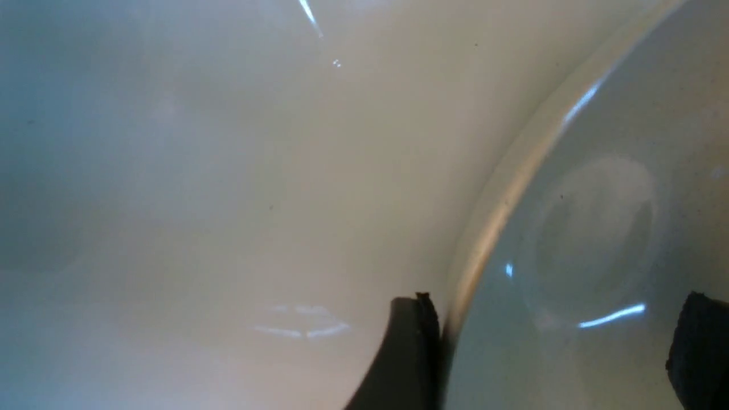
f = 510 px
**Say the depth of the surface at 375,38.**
154 mm

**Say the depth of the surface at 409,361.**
91 mm

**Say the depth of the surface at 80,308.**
157 mm

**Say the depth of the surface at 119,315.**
161 mm

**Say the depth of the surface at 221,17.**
143 mm

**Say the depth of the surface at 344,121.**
160 mm

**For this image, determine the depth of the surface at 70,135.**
142 mm

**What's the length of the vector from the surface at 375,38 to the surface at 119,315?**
116 mm

